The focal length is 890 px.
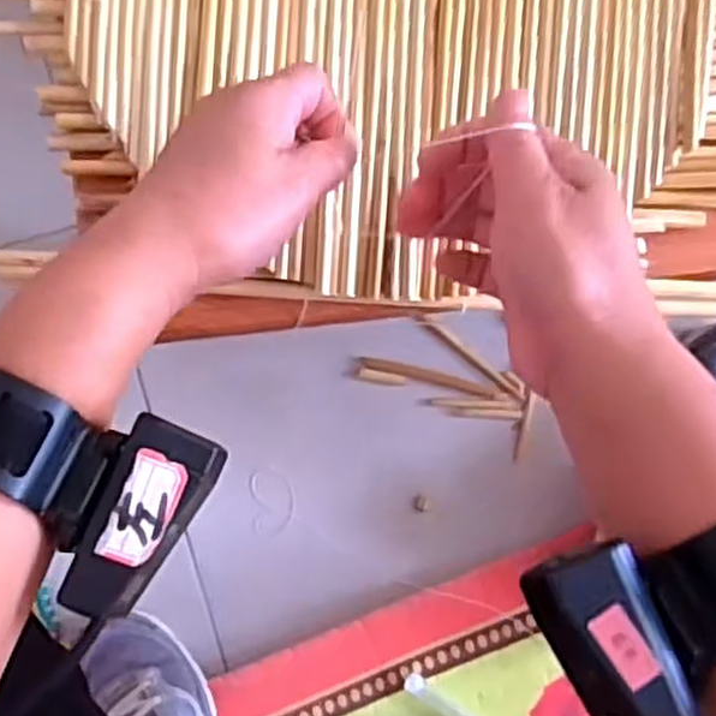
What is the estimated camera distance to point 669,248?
510 mm

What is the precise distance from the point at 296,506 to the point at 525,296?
0.41 metres

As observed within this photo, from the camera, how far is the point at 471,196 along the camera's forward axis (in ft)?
1.25

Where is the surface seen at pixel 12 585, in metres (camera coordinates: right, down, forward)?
(-0.115, 0.075, 0.287)

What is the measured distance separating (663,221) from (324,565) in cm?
37.0

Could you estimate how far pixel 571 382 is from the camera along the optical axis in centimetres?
32.7

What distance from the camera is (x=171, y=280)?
0.31m

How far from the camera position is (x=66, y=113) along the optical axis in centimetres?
44.2

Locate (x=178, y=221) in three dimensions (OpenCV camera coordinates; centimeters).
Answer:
(-6.4, -4.8, 30.9)

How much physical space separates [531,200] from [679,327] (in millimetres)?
488

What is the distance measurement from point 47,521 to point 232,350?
15.66 inches

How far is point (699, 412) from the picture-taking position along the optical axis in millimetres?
306

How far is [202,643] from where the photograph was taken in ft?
2.22

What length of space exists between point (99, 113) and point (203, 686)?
0.43 meters

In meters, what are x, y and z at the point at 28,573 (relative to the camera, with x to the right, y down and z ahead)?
(-0.111, 0.072, 0.293)

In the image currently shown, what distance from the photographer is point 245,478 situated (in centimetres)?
69.5

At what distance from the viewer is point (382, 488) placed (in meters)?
0.71

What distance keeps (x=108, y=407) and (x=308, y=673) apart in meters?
0.44
